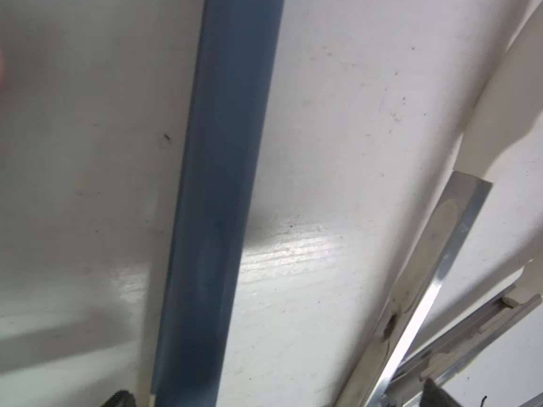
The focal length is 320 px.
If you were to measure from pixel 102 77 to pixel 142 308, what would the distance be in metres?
0.068

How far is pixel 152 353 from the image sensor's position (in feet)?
0.378

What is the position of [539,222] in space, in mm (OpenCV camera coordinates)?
(168, 11, 194)

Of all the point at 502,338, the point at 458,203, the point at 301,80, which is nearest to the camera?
the point at 301,80

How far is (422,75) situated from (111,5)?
0.106 meters

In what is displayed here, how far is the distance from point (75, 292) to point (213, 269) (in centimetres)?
4.8

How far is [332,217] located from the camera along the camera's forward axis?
12.8 cm

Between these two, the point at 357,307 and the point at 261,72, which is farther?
the point at 357,307

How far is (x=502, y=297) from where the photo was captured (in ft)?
0.617

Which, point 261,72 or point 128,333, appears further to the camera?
point 128,333

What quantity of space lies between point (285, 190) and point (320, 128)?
0.078 ft

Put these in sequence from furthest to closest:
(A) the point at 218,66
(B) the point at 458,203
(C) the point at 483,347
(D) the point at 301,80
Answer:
(C) the point at 483,347
(B) the point at 458,203
(D) the point at 301,80
(A) the point at 218,66

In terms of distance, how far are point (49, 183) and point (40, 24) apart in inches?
1.41

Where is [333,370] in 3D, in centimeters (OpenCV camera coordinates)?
(3.2, 8.0, 15.8)

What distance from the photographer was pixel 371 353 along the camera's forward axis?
15.8cm

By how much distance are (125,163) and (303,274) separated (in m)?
0.077

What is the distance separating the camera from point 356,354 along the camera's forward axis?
0.162 meters

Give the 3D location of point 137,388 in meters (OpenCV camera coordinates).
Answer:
(-0.050, 0.065, 0.117)

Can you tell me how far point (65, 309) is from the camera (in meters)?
0.099

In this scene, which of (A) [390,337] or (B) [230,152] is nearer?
(B) [230,152]

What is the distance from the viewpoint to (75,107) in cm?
8.6

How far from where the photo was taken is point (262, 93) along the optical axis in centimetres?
8.3

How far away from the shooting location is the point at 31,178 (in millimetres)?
86
